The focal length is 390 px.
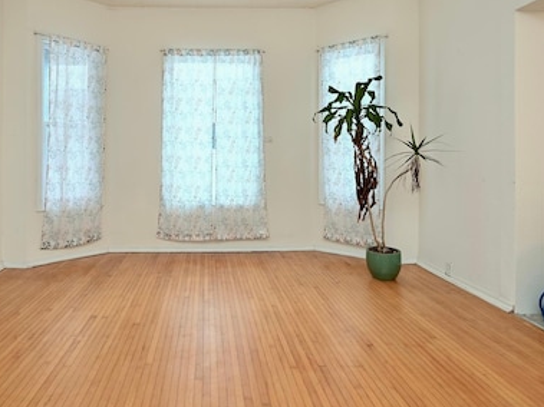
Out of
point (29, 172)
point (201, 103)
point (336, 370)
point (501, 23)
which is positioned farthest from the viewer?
point (201, 103)

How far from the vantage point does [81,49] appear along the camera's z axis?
153 inches

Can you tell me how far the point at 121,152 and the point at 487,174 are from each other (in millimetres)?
3581

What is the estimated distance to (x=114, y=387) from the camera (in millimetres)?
1966

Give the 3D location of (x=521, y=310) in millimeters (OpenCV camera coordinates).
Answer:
(1769, 748, 3176)

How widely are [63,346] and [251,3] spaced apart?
3.81 metres

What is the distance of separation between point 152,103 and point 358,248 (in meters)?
2.83

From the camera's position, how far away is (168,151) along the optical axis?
4353 millimetres

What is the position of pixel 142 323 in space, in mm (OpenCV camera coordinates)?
(-901, 815, 2707)

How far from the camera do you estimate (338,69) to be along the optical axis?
443 cm

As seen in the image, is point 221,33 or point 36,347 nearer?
point 36,347

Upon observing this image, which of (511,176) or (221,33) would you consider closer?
(511,176)

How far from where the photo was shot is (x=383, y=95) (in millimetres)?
4227

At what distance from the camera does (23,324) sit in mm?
2568

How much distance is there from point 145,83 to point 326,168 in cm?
229

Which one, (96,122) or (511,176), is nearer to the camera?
(511,176)

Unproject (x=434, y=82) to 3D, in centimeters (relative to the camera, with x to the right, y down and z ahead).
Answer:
(154, -119, 394)

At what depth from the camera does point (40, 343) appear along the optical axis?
2343mm

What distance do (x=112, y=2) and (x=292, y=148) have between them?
2.62 meters

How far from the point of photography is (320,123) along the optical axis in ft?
15.0

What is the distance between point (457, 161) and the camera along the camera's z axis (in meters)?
3.71

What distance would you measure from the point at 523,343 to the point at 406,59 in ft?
9.01

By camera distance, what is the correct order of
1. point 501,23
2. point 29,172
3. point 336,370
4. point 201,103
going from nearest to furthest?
point 336,370
point 501,23
point 29,172
point 201,103
